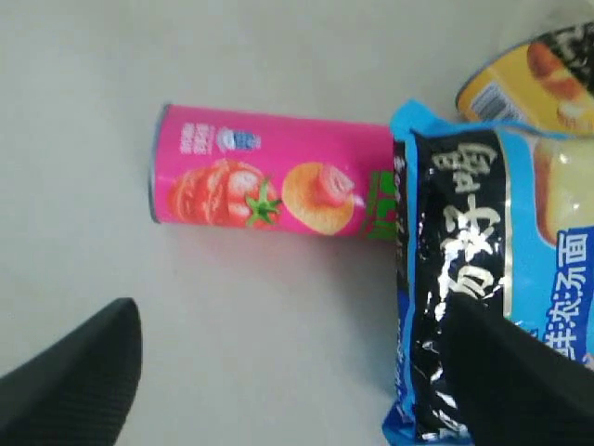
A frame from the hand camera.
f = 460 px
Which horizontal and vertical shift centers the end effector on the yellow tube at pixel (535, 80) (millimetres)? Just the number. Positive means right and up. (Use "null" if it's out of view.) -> (148, 44)
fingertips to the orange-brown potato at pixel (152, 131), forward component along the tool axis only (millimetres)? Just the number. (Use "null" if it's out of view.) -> null
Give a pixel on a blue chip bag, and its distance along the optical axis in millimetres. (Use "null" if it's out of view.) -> (491, 279), 198 mm
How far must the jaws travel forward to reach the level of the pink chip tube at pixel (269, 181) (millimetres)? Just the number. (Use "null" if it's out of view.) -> 112
